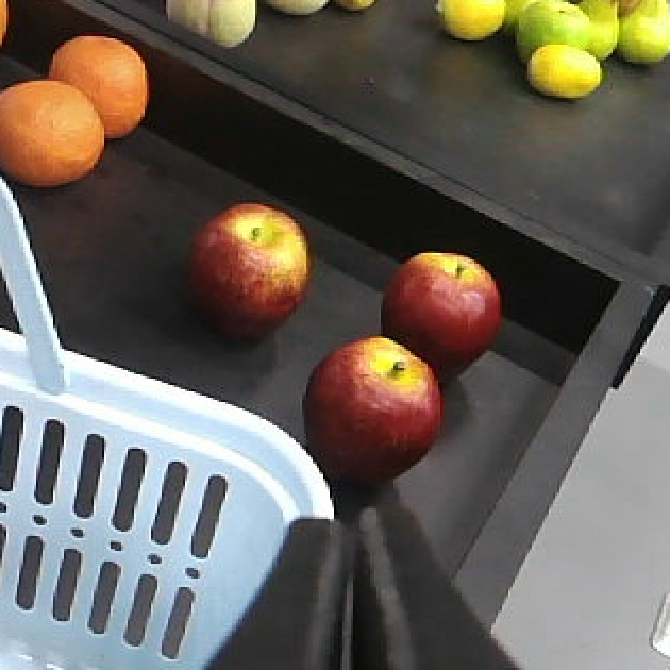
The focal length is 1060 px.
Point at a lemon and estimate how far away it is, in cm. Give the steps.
Pixel: (469, 5)
Opposite edges: (437, 9), (505, 9)
Apparent span = 505 − 437 = 68 px
Physical span ≈ 7.5 cm
Depth = focal length × physical span / apparent span = 1060 × 7.5 / 68 = 116.9 cm
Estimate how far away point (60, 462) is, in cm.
43.0
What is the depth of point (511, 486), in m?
0.534
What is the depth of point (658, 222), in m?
0.967
